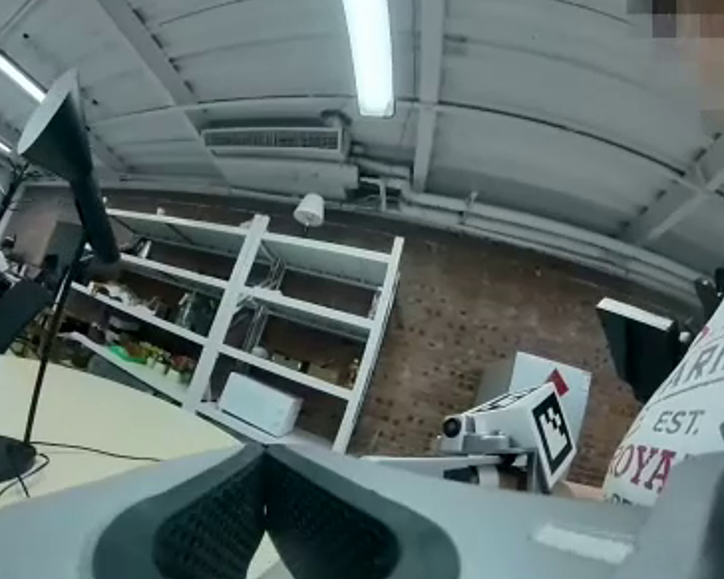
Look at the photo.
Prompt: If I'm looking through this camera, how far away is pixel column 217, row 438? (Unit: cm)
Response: The depth is 83.4 centimeters.

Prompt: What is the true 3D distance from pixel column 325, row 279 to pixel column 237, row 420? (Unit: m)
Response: Around 1.409 meters, point to point.

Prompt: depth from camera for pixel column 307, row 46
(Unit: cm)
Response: Looks like 163.5 centimeters.

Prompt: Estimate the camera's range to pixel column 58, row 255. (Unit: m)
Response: Approximately 2.412 meters.

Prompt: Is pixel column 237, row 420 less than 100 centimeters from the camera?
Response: no

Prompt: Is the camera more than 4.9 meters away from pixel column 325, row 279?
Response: no

